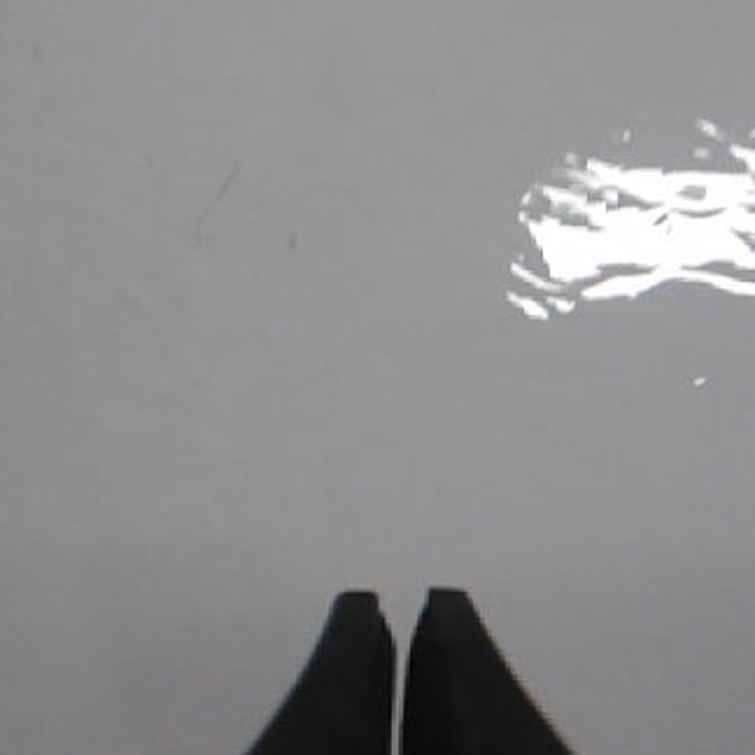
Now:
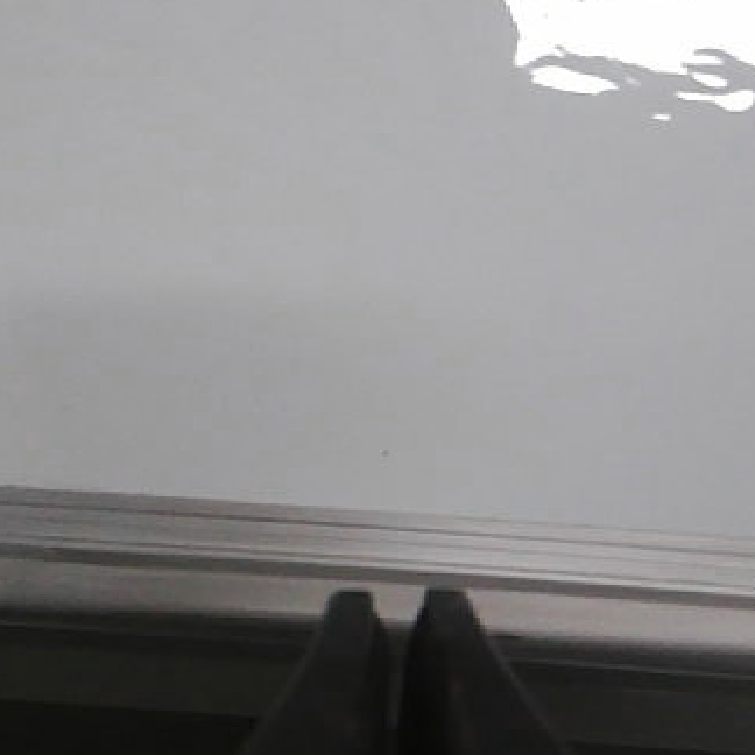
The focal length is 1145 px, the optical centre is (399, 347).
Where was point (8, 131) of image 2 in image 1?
[55, 492]
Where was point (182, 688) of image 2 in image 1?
out of view
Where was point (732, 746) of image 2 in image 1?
out of view
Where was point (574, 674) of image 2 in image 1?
out of view
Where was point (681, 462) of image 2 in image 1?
[701, 738]
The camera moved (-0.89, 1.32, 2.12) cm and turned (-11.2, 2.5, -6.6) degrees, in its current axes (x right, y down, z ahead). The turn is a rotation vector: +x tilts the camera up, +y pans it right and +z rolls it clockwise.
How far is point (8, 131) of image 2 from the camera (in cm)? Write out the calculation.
Match in image 1: (55, 492)
Lens distortion: small
Corrected for the turn = (55, 492) rotated by (11.2, -2.5, 6.6) degrees = (-1, 224)
Disparity in y = 224 - 131 = 93 px
Pixels from centre = 224 - 347 = -123 px
Depth = (focal length * move down - pixels from centre * move ahead) / disparity = (1145 * 1.32 - (-123) * 2.12) / 93 = (1511.4 - (-260.76)) / 93 = 1772.16 / 93 = 19.1 cm
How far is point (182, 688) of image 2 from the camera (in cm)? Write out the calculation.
Match in image 1: out of view, so can't triangulate
Estimated depth: about 18.3 cm
